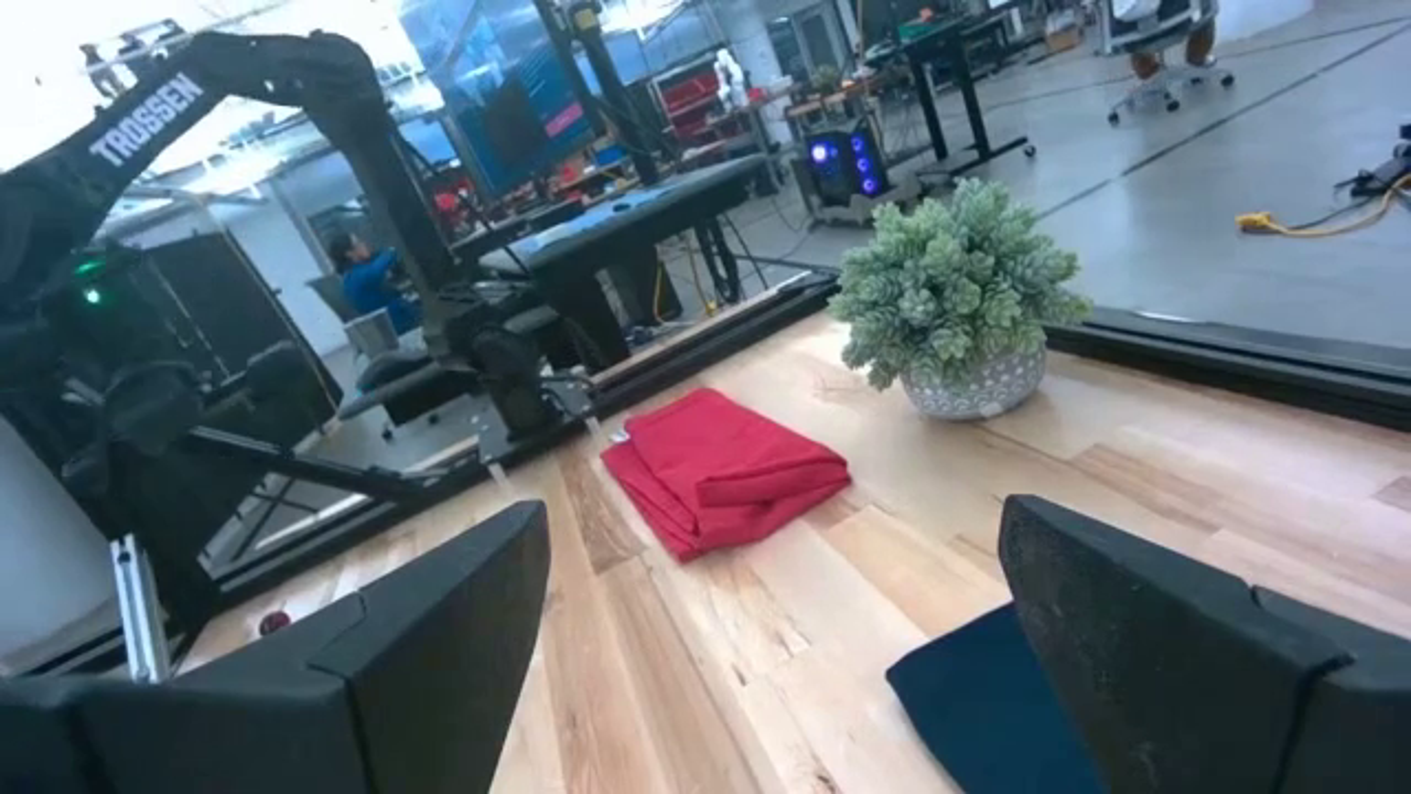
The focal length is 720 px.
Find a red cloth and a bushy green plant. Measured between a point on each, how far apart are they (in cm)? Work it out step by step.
Red cloth: at (728, 497), depth: about 46.1 cm
Bushy green plant: at (949, 301), depth: about 40.1 cm
Difference across the image: about 17.0 cm
Depth difference = 46.1 - 40.1 = 6.0 cm
Total distance = sqrt(difference across the image^2 + depth difference^2) = sqrt(17.0^2 + 6.0^2) = 18.0 cm
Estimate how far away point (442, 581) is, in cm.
7.7
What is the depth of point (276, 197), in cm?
385.3
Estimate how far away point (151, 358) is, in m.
0.55
